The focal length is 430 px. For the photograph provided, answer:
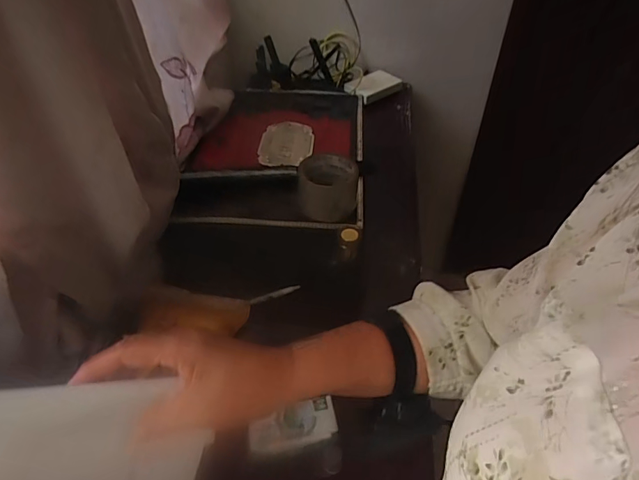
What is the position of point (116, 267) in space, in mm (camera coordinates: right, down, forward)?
(-256, 35, 544)

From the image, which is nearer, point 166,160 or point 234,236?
point 166,160

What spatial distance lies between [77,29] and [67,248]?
0.232m

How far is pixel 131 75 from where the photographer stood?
447 mm

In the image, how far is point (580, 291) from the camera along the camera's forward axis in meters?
0.245

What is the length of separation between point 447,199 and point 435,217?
3.49 inches

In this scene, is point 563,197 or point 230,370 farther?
point 563,197

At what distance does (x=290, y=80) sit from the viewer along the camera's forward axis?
113.5cm

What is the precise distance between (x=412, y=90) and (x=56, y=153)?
107.4 centimetres

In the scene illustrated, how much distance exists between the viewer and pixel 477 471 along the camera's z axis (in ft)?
0.834

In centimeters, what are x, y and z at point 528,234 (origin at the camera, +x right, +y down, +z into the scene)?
(75.5, -2.2, 155.6)

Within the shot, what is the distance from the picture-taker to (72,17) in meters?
0.361

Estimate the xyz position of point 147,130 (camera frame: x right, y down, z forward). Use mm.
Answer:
(-195, -124, 488)

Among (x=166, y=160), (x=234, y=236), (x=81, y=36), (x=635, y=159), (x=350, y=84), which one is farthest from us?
(x=350, y=84)

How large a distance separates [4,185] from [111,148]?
0.318 ft

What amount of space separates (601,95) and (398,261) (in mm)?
772

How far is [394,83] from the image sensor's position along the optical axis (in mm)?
1181

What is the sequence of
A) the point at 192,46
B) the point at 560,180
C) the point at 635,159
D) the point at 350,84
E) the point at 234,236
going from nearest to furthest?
the point at 635,159
the point at 234,236
the point at 192,46
the point at 350,84
the point at 560,180

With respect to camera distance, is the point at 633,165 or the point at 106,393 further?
the point at 106,393

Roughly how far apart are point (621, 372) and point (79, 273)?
52.4 centimetres

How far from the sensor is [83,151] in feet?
1.335

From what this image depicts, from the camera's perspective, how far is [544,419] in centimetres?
22.7

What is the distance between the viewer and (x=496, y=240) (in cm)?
166.1
